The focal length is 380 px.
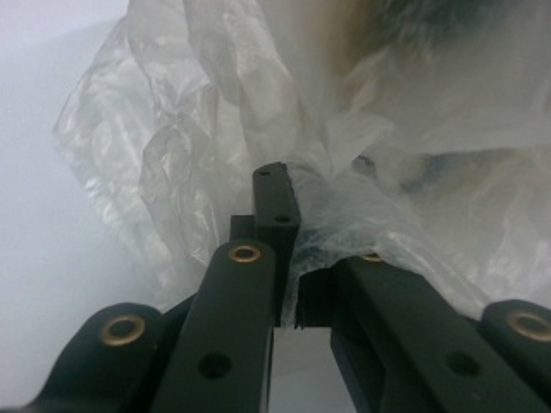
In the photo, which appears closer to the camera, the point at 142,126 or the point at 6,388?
the point at 6,388

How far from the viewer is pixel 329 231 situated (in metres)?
0.082

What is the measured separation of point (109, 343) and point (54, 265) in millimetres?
101

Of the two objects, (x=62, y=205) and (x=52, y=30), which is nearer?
(x=62, y=205)

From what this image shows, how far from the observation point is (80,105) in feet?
0.534

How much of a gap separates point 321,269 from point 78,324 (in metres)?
0.097

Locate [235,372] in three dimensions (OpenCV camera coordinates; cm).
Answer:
(-0.5, 2.2, 4.9)

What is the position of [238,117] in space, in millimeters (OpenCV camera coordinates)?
(-13, -32, 133)

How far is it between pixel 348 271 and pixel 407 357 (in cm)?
2.4

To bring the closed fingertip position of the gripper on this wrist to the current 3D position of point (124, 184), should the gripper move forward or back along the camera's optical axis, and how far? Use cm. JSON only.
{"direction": "forward", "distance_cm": 3.4}

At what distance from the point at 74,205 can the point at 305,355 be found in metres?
0.110

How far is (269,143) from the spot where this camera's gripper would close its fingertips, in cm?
3.0

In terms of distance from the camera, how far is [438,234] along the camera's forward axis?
143 millimetres

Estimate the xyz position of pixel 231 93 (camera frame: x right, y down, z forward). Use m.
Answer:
(-0.016, -0.040, 0.132)

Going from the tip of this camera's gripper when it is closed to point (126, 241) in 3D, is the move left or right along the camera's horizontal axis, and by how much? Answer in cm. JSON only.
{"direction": "left", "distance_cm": 6.0}

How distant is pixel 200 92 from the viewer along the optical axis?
14.0 cm

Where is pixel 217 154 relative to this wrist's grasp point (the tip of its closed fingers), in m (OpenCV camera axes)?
(-0.026, -0.021, 0.020)

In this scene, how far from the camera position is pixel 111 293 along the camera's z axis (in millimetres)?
134

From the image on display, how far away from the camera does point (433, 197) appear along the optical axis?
0.145 meters

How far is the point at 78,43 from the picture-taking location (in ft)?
0.679

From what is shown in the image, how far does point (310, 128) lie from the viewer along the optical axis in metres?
0.129

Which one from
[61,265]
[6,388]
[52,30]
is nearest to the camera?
[6,388]

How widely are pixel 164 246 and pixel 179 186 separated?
2.2 centimetres

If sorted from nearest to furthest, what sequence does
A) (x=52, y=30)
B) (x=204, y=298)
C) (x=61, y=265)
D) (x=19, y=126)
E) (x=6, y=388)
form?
1. (x=204, y=298)
2. (x=6, y=388)
3. (x=61, y=265)
4. (x=19, y=126)
5. (x=52, y=30)

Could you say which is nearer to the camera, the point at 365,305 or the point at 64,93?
the point at 365,305

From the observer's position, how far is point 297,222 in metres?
0.079

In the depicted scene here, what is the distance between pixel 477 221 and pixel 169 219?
0.376 ft
